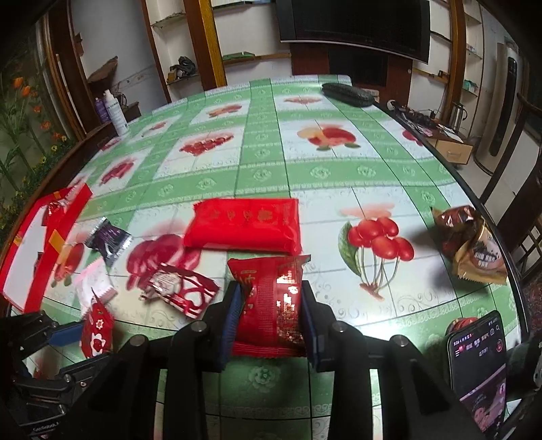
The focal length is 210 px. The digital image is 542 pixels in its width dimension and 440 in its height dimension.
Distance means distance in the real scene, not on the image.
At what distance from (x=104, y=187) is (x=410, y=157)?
1.707 feet

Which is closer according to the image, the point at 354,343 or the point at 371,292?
the point at 354,343

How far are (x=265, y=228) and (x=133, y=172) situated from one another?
0.953ft

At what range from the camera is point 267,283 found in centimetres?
10.5

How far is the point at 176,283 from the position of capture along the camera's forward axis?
134 millimetres

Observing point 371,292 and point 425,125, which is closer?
point 371,292

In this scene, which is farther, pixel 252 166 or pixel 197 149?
pixel 197 149

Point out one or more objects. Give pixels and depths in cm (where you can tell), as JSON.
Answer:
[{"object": "black case", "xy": [349, 93], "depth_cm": 37.5}, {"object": "red-and-white heart wrapper", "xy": [176, 288], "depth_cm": 13.2}, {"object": "large red pack", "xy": [246, 222], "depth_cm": 17.3}, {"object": "phone", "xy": [481, 366]}, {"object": "white bottle", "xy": [115, 113], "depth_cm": 44.5}, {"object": "red open box", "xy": [34, 244]}]

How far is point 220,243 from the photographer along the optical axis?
0.557 feet

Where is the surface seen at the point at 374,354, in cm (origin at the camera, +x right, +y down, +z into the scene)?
(4.2, 4.8, 6.5)

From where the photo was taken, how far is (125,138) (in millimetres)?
458

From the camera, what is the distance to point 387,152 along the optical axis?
25.1cm

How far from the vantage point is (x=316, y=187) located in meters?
0.21

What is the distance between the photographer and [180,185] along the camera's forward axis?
0.25 meters

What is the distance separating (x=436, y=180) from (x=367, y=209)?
13.6 centimetres

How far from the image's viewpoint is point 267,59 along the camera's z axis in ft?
3.69

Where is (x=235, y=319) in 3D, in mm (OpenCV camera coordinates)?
(-16, 42, 96)

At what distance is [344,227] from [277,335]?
11.7 centimetres
